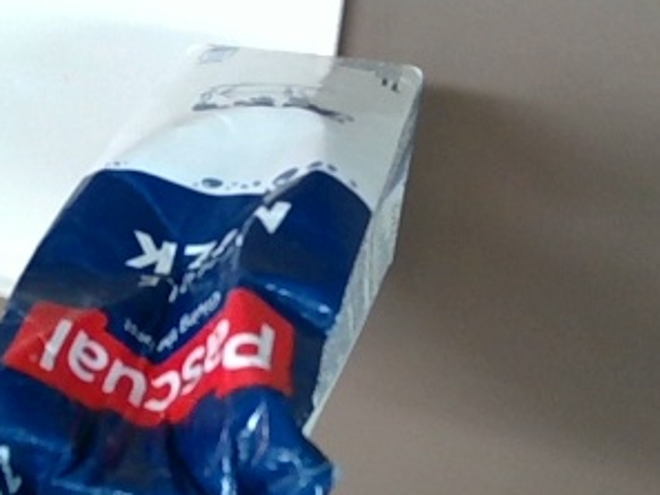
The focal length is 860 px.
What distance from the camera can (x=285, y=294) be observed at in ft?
0.453

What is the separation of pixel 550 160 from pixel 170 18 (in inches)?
6.89

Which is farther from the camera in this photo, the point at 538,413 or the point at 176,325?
the point at 538,413

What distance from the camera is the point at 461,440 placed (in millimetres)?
429

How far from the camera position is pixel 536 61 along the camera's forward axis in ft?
1.187

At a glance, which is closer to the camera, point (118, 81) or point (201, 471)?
point (201, 471)

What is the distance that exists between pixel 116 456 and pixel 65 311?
2.7 cm

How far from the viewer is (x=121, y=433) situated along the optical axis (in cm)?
12.2

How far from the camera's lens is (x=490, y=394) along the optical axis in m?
0.418

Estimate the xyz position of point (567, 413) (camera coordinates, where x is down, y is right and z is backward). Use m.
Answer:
(0.076, 0.107, -0.415)

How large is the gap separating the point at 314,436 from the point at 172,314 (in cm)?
31.2

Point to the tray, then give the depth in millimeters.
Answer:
[50,9], 382 millimeters

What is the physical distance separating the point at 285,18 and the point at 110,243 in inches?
9.30

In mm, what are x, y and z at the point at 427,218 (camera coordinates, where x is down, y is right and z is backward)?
(-13, 42, -392)

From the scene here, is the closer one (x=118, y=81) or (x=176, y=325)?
(x=176, y=325)

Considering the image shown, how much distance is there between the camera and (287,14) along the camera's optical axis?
0.366 metres

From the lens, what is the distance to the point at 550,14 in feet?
1.163

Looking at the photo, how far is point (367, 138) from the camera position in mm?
205
